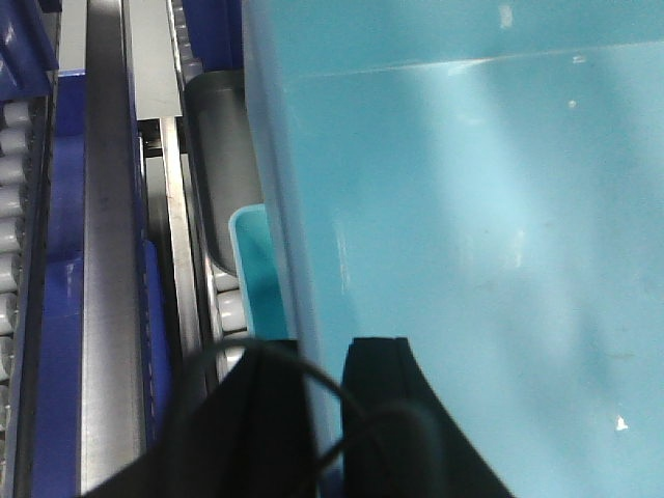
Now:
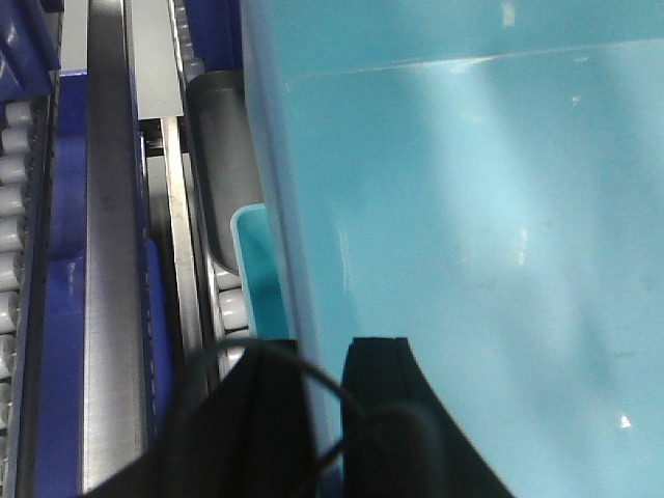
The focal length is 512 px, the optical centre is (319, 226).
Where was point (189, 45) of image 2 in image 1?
[187, 45]
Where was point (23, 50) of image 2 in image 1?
[21, 50]
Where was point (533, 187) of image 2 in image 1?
[534, 188]
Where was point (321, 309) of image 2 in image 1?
[320, 311]
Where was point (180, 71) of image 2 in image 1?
[178, 71]
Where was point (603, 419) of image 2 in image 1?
[604, 422]
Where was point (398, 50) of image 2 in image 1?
[398, 50]
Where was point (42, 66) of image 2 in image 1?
[40, 67]
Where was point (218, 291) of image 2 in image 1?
[216, 292]
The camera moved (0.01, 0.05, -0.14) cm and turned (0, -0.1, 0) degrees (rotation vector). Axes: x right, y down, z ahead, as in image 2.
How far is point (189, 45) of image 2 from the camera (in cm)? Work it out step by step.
Same point in image 1: (187, 45)
Lens distortion: small
With the camera's turn undone = (187, 45) rotated by (0, 0.1, 0) degrees = (188, 45)
Disparity in x = 188 - 189 = -1 px, too small to triangulate
Depth by eye ≈ 56.9 cm
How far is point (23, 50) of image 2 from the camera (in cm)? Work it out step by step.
Same point in image 1: (21, 50)
Lens distortion: small
With the camera's turn undone = (21, 50) rotated by (0, 0.1, 0) degrees = (22, 50)
Disparity in x = 22 - 23 = -1 px, too small to triangulate
Depth by eye ≈ 47.0 cm
